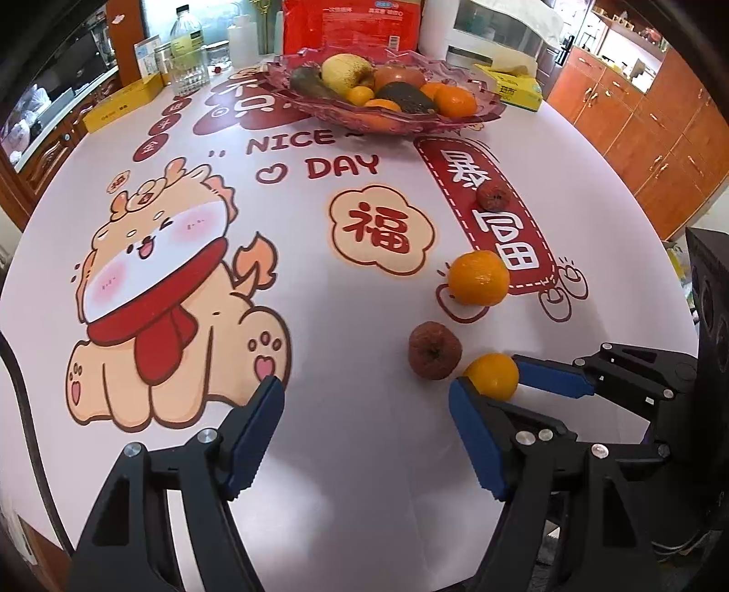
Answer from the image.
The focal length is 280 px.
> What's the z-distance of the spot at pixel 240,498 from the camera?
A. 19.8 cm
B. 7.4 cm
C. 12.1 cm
C
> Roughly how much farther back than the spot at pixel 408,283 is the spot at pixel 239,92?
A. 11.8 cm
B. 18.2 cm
A
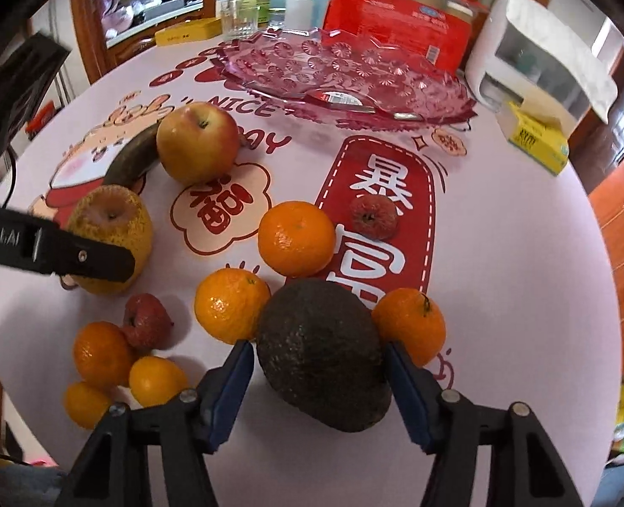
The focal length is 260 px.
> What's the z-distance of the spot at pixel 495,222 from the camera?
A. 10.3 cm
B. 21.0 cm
B
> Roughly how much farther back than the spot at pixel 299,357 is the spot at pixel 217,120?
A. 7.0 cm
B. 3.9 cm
A
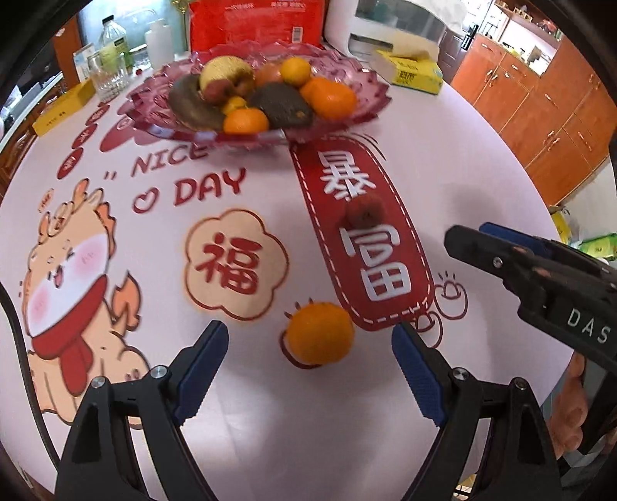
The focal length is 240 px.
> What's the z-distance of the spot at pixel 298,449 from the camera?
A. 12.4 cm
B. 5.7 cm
A
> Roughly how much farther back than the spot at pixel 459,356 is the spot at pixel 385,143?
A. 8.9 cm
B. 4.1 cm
A
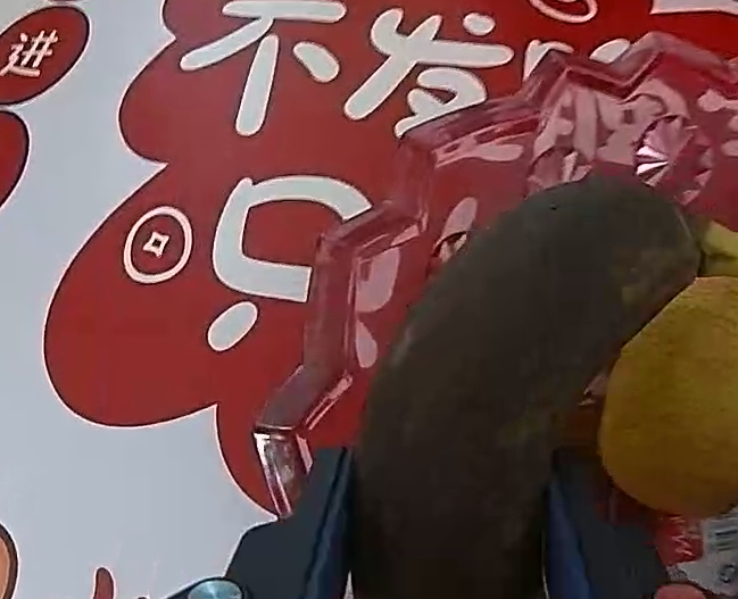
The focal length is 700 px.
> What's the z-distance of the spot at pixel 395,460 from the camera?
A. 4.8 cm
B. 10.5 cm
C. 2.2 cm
B
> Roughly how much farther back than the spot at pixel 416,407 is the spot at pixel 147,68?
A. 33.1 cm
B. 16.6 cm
B
